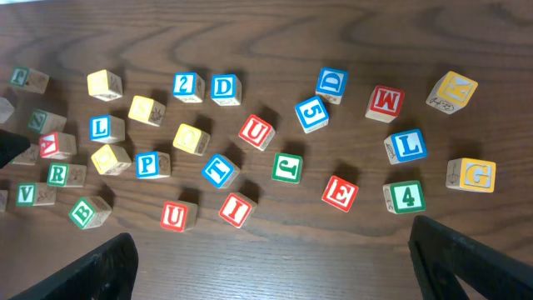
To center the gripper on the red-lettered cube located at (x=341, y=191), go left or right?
right

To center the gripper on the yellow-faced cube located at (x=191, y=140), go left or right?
left

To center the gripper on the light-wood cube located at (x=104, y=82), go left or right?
left

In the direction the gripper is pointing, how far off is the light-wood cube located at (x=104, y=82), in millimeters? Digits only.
292

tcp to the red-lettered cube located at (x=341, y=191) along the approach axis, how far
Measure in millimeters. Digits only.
170

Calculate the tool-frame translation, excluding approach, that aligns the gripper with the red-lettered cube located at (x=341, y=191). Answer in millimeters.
right: 81, down: 88

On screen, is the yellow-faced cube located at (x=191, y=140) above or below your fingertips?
above

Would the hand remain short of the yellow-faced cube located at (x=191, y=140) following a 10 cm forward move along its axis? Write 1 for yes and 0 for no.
1

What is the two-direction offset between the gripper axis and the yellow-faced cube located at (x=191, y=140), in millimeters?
left: 88, down: 55

